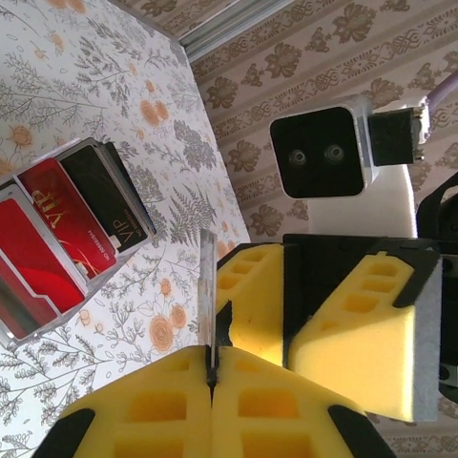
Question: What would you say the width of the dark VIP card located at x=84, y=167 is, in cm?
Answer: The dark VIP card located at x=84, y=167: about 2.5 centimeters.

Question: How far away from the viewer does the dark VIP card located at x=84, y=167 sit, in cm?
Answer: 27.8 centimeters or so.

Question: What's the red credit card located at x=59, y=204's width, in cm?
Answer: It's about 3.0 centimeters across.

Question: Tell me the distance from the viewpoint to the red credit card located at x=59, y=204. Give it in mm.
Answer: Roughly 265 millimeters.

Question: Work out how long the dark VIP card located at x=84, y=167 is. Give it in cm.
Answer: I'd guess 8.5 centimeters.

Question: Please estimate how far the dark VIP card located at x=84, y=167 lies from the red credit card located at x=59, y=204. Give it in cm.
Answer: Roughly 3.4 centimeters.

